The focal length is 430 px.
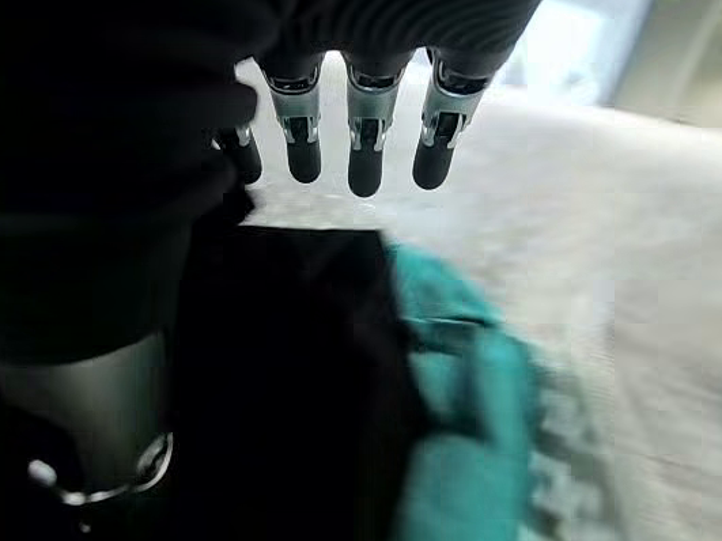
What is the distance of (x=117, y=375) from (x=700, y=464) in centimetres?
14.0

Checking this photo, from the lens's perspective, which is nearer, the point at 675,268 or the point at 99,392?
the point at 99,392

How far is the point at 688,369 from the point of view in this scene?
0.14 m

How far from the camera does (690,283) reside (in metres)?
0.15

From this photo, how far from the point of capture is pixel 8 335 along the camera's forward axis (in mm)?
61

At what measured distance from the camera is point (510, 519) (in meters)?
0.10

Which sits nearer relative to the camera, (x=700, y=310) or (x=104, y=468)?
(x=104, y=468)

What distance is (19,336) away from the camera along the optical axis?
0.200 feet

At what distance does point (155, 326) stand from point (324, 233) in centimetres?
8.4

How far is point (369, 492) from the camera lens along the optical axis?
9.8 centimetres

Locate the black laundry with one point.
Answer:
(287, 382)

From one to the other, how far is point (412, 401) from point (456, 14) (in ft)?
0.31

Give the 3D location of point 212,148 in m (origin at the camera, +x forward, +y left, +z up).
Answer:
(0.061, 0.022, 0.018)

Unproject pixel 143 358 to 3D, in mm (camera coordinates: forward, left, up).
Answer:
(70, 37, -15)

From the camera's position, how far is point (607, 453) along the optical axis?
0.12 m

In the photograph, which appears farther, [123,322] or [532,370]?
[532,370]

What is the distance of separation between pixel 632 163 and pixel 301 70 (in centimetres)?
13.7

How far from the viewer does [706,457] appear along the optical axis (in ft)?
0.38
